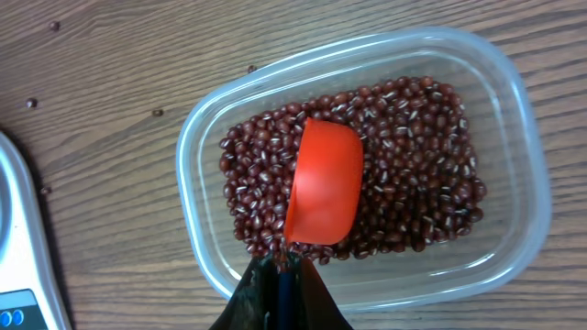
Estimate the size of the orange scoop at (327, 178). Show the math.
True size ≈ 5.7 cm
Opposite edges: (315, 243), (338, 125)
Apparent size = √((338 − 315)² + (243 − 125)²) = 120 px
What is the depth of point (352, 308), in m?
0.14
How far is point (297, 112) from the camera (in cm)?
16.8
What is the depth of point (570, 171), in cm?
17.3
